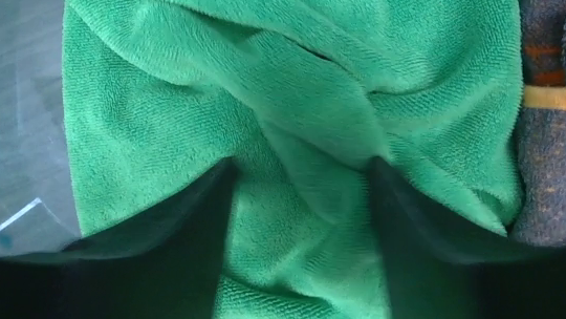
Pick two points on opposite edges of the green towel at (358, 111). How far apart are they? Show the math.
Real span ~ 16.9 cm
Endpoints: (65, 111), (517, 111)
Apparent span = 517 - 65 = 452 px
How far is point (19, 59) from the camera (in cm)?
18.0
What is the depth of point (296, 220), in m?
0.142
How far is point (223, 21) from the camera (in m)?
0.129
